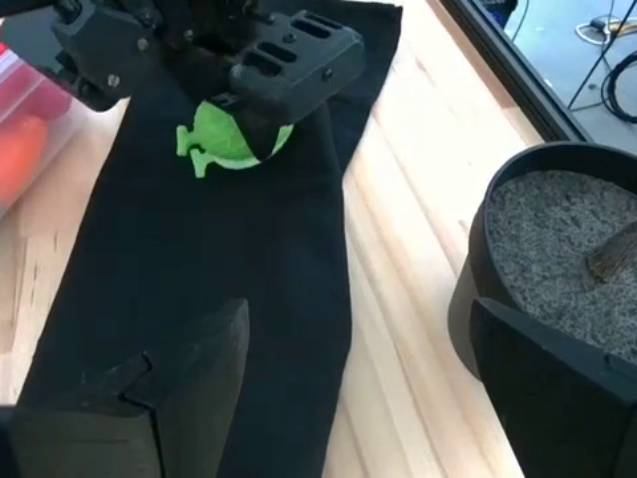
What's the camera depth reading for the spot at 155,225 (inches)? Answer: 11
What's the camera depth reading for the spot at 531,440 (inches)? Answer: 3
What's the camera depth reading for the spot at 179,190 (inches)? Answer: 11
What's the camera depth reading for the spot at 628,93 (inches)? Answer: 66
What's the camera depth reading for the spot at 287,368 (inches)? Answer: 9
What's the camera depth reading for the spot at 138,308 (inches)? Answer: 9
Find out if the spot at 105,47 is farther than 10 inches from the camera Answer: No
